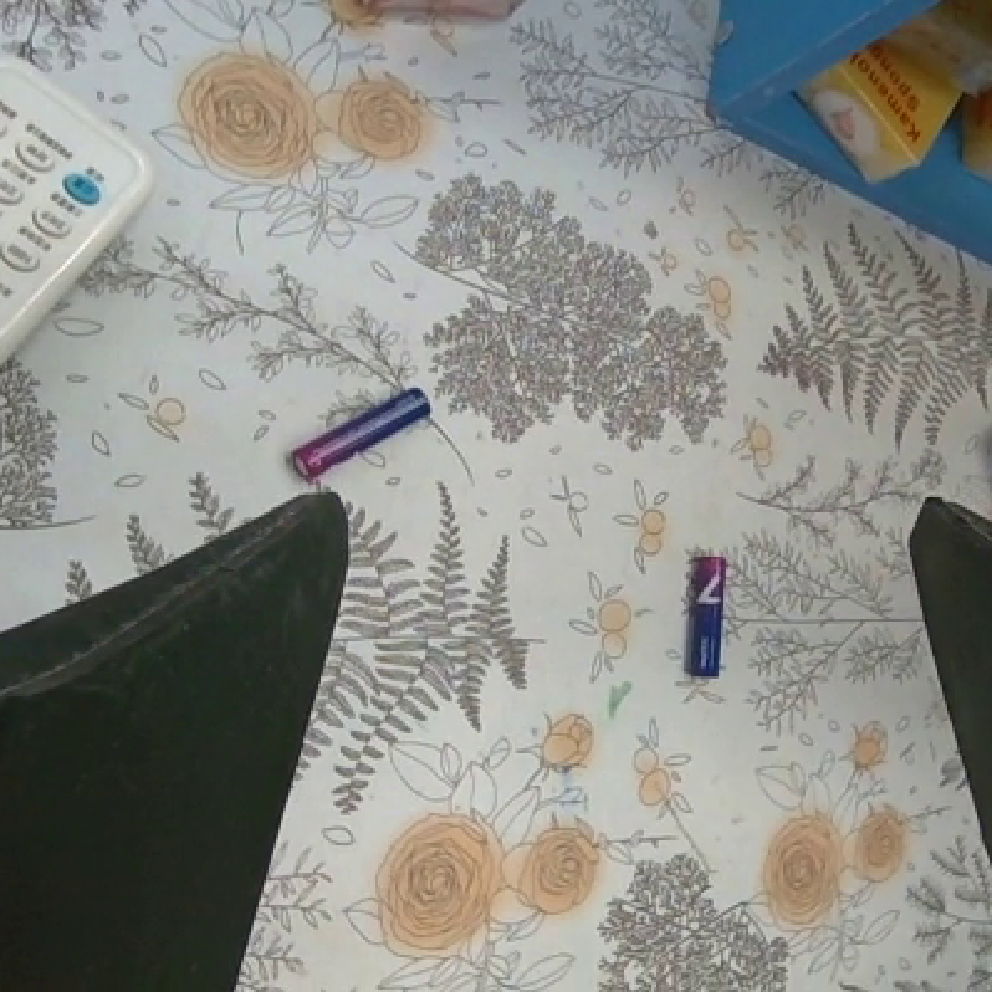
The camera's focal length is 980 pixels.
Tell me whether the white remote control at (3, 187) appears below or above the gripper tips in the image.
In the image, the white remote control at (3, 187) is above the gripper tips.
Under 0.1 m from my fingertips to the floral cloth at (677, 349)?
no
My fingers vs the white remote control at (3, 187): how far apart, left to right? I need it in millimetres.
It's 152 mm to the left.
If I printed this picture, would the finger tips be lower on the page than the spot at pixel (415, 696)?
No.
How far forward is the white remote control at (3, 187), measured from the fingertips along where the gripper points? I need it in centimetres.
The white remote control at (3, 187) is 10.6 cm ahead.
